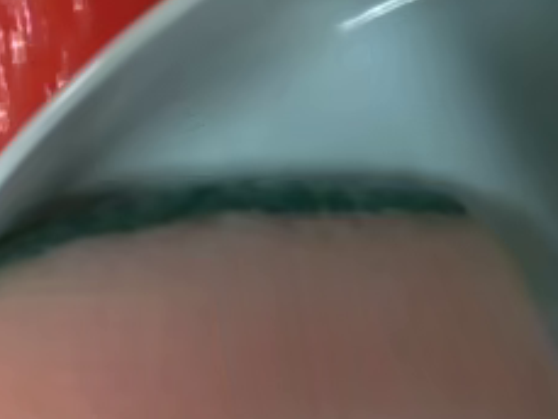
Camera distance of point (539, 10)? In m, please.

roughly 0.086m

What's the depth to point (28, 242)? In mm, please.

roughly 87mm

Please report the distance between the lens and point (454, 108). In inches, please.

roughly 3.5in

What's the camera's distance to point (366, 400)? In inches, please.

roughly 3.3in

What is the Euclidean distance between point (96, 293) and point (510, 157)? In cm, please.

roughly 4.9cm

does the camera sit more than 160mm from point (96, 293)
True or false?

false

